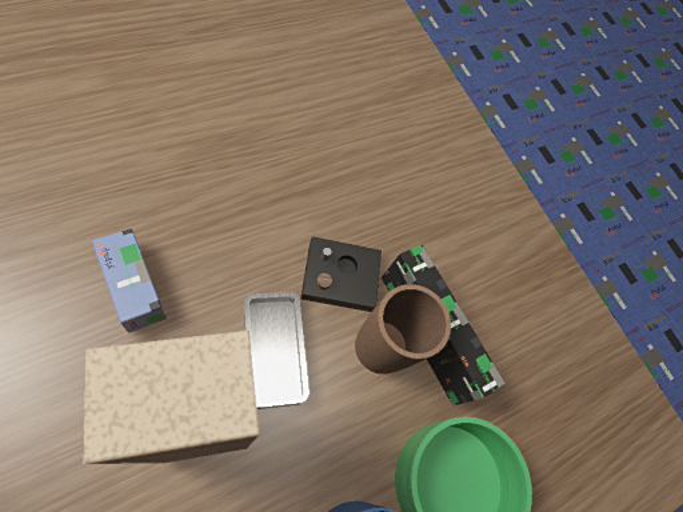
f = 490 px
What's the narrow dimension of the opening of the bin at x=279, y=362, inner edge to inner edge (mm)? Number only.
39
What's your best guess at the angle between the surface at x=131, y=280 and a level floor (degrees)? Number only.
0
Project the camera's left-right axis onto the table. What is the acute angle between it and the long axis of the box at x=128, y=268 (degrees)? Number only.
64
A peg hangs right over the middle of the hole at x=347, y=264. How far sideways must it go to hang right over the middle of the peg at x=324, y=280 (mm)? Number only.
29
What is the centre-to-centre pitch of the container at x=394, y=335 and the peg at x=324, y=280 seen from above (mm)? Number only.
76
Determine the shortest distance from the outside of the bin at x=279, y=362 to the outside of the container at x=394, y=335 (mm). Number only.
46
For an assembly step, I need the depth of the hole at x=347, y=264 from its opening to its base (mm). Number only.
9
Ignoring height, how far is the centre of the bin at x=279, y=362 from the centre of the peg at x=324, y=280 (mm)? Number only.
71
